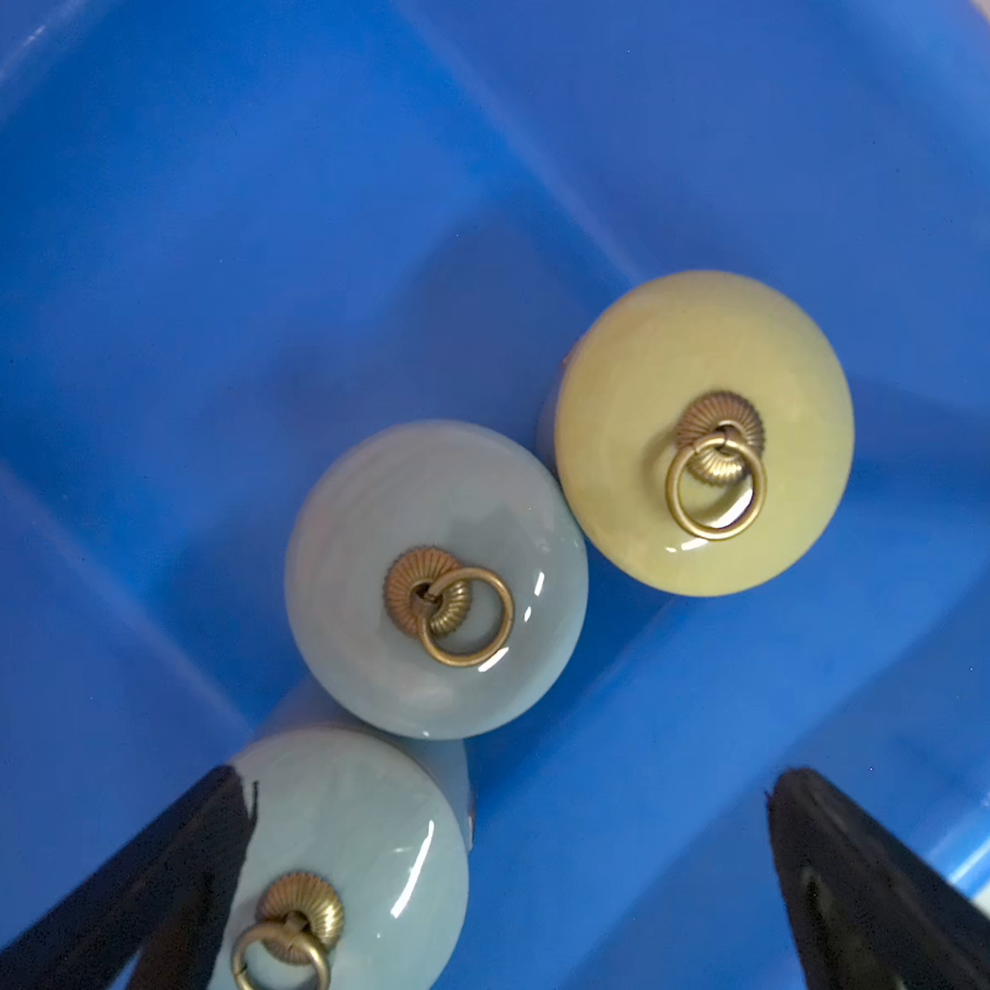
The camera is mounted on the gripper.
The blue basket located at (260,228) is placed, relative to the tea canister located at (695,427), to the left in this shot.
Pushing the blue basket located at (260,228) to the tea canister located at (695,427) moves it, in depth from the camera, closer
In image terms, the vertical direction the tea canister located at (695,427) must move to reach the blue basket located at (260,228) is up.
